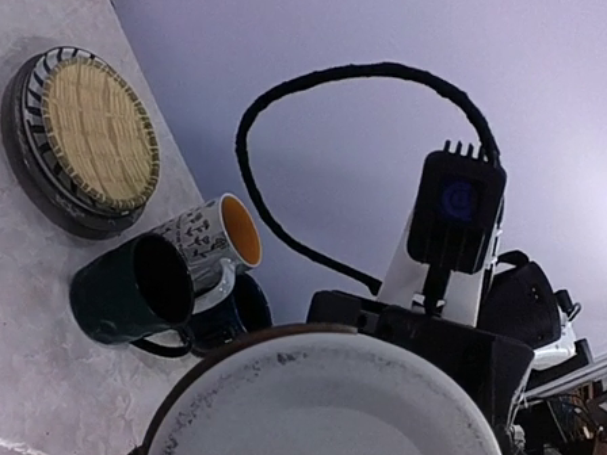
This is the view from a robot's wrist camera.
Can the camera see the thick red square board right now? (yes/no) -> No.
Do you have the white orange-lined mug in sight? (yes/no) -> Yes.
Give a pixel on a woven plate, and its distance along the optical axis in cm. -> (99, 130), 48 cm
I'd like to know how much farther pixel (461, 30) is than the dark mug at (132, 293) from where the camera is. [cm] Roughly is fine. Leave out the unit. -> 30
